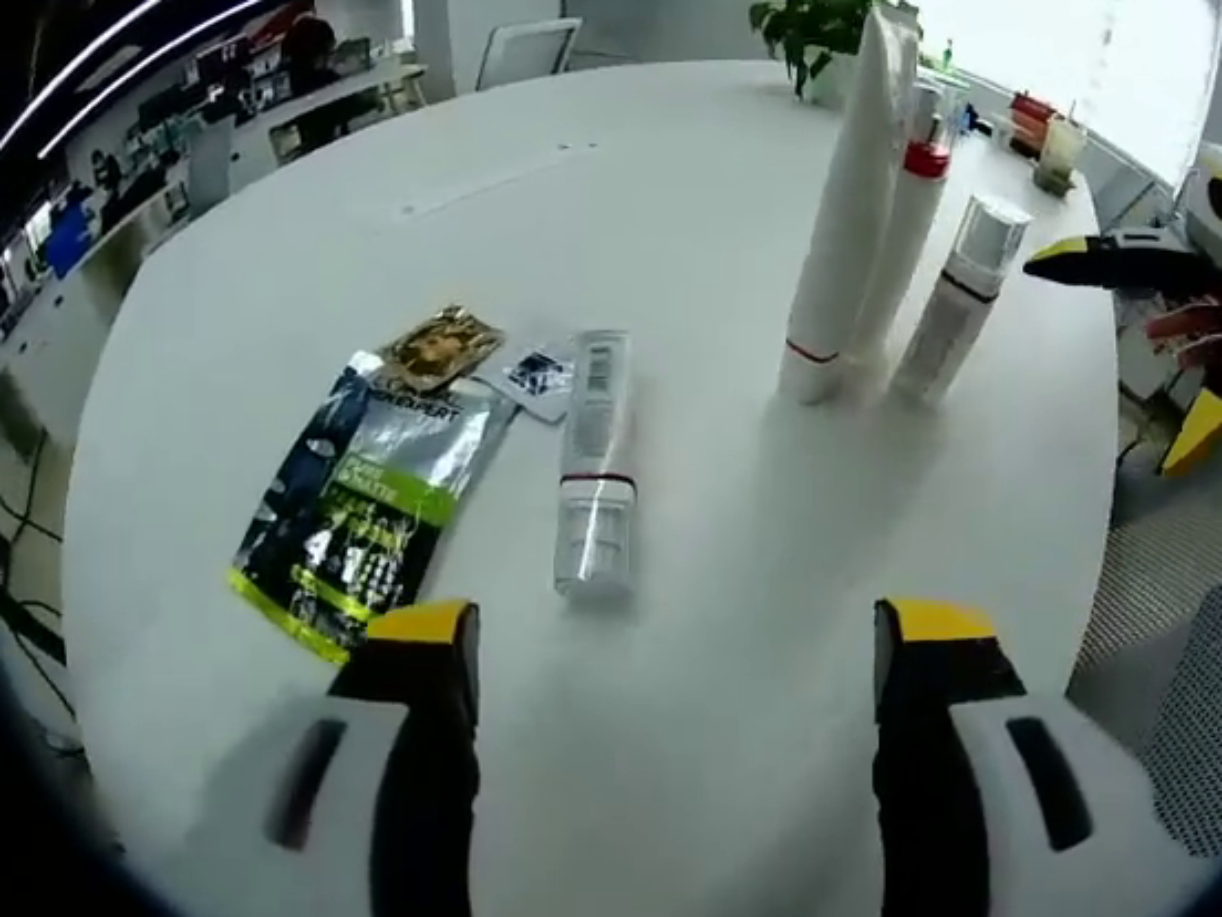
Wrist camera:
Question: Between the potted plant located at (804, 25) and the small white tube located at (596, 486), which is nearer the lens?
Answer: small white tube

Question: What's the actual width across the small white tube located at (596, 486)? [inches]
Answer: 1

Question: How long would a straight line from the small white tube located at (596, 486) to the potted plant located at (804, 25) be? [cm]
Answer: 94

